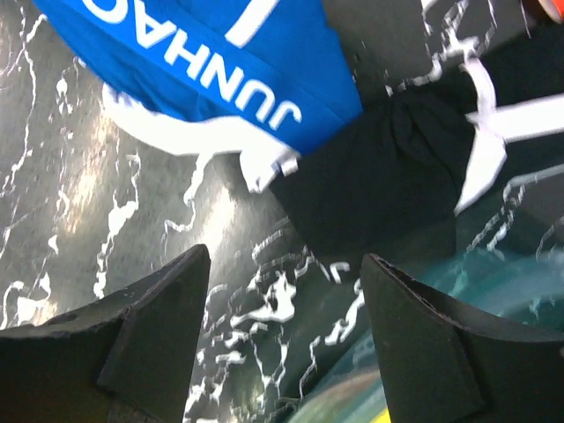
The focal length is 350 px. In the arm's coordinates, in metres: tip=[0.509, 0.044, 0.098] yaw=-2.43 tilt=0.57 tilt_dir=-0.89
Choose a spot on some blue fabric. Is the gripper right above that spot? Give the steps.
Blue fabric: pixel (294, 55)
Going straight down, the gripper lands at: (280, 207)
Gap right in the image ≈ 0.008 m
Gap up in the image ≈ 0.089 m
Image right, in the arm's axes = (cos(yaw), sin(yaw)) = (cos(-2.43), sin(-2.43)) = (-0.757, -0.653)
Image up, in the arm's axes = (-sin(yaw), cos(yaw)) = (0.653, -0.757)
Move = gap right × image right + gap up × image up = 0.008 × (-0.757, -0.653) + 0.089 × (0.653, -0.757) = (0.052, -0.073) m
Goal = tip + move = (0.509, 0.044) + (0.052, -0.073) = (0.561, -0.029) m
Length of the move = √(0.052² + (-0.073)²) = 0.090 m
Lined up (within 0.02 m)? 0.090 ≥ 0.02, so no
